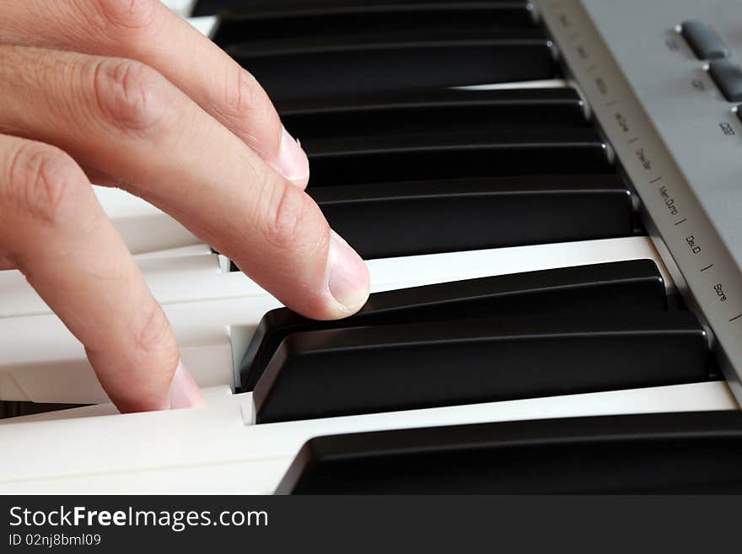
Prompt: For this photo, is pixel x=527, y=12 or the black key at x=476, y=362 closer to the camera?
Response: The black key at x=476, y=362

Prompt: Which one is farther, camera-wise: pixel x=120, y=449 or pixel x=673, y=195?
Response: Pixel x=673, y=195

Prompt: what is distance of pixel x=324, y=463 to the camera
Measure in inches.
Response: 10.2 inches

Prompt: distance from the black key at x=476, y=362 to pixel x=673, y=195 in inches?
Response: 2.5 inches

